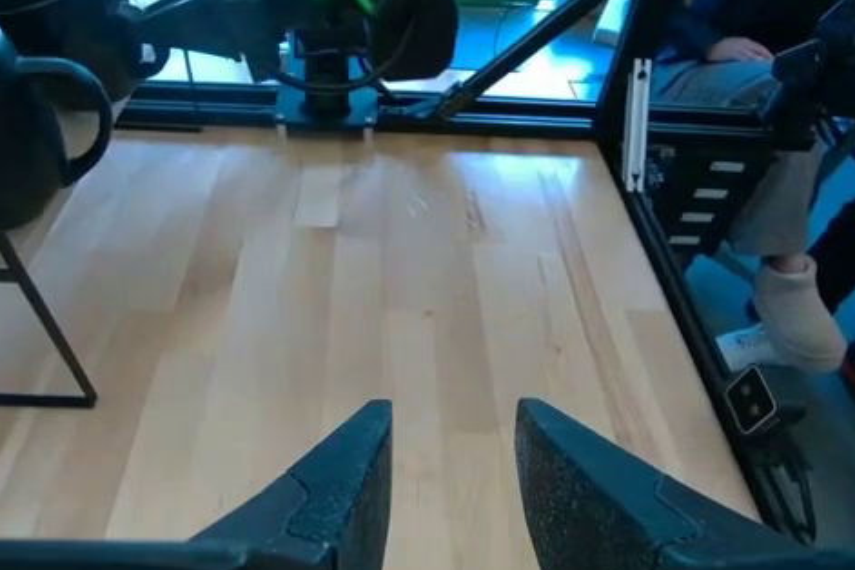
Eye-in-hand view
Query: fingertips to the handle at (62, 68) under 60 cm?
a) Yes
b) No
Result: a)
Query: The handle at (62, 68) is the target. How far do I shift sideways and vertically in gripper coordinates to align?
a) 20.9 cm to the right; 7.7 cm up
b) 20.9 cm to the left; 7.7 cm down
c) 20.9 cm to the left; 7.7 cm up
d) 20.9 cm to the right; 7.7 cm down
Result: c)
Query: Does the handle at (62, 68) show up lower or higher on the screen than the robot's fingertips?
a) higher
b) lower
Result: a)
